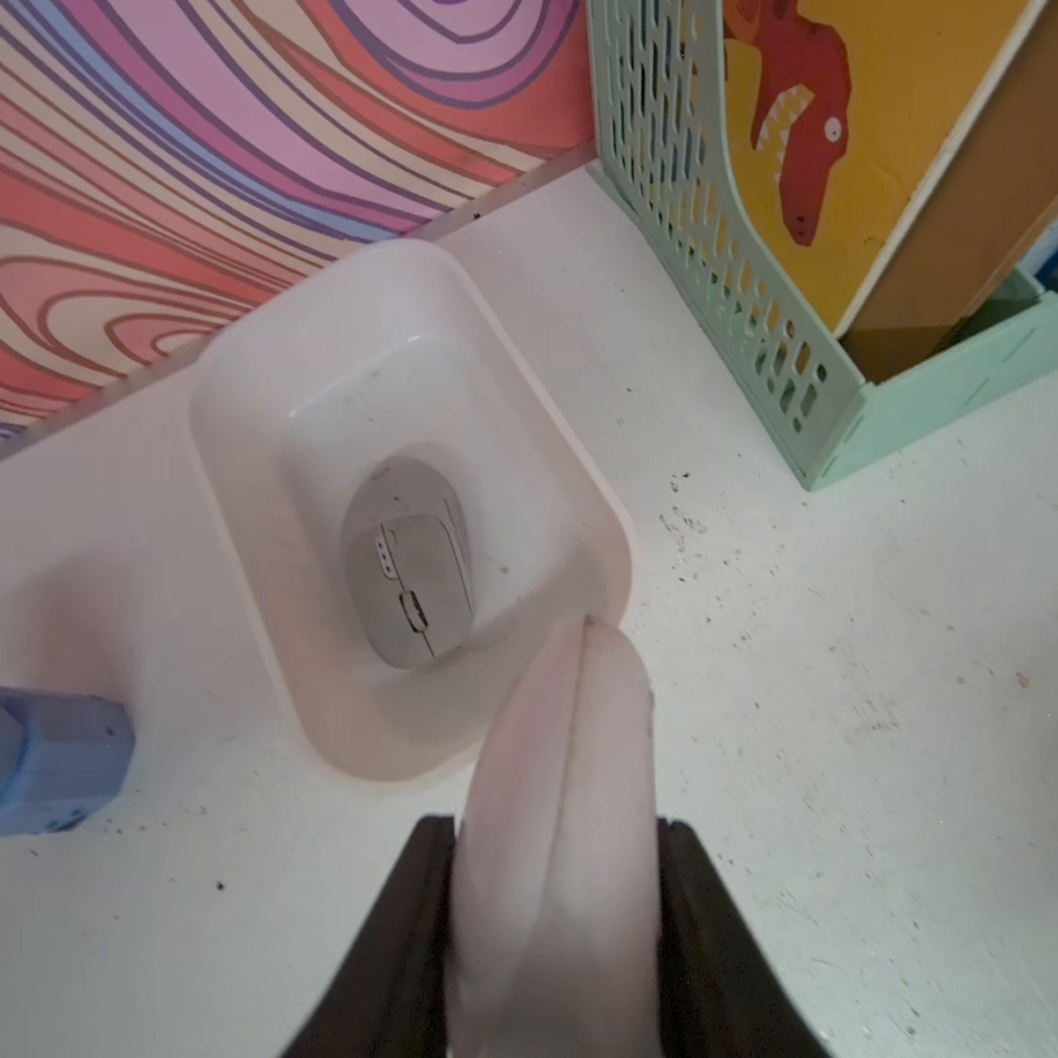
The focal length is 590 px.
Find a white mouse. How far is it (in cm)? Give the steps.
Location: (406, 531)
Edges: (392, 457), (420, 667)
Span in pixels = sqrt((420 - 392)^2 + (667 - 457)^2) = 212 px
True span ≈ 10.4 cm
Depth = focal length * true span / span in pixels = 590 * 10.4 / 212 = 28.9 cm
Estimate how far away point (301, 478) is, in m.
0.350
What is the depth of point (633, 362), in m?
0.347
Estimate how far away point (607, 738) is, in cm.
8.1
